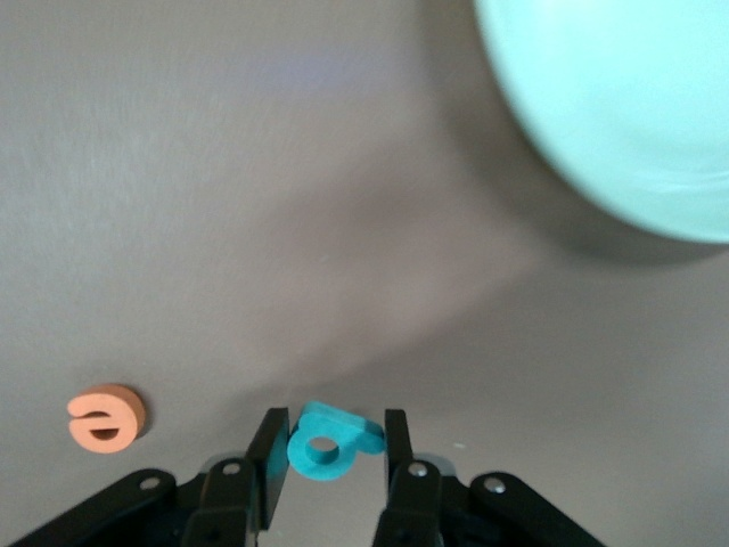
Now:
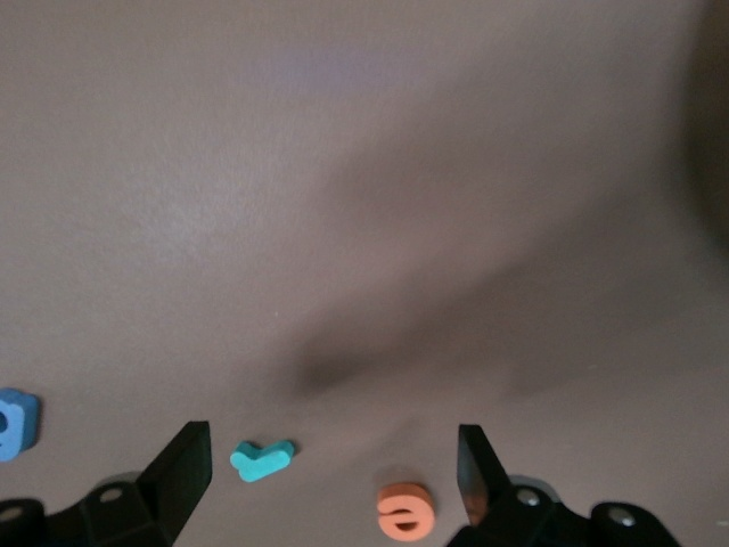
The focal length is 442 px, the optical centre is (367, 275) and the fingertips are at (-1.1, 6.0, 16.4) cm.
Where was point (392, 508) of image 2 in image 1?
[86, 410]
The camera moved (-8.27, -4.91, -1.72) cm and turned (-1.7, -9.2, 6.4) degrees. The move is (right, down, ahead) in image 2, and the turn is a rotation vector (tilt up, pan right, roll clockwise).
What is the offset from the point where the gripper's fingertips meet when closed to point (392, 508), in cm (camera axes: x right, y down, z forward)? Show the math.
Same point in image 1: (86, 410)
Lens distortion: small
With the camera's turn undone = (86, 410) rotated by (1.7, 9.2, -6.4) degrees = (193, 410)
Disparity in x = 193 − 392 = -199 px
Pixels from centre = 193 − 367 = -174 px
Depth = (focal length × move right − pixels from centre × move ahead) / disparity = (442 × (-8.27) − (-174) × (-1.72)) / (-199) = (-3655.34 − 299.28) / (-199) = -3954.62 / (-199) = 19.9 cm
Right of the camera = (x − centre x) × depth / focal length = (392 − 367) × 19.9 / 442 = 1.1 cm
Down from the camera = (y − centre y) × depth / focal length = (508 − 275) × 19.9 / 442 = 10.5 cm
Offset = (right, down, depth) − fingertips = (1.1, 10.5, 19.9) − (-1.1, 6.0, 16.4) = (2.2, 4.5, 3.5) cm
Between the fingers? no
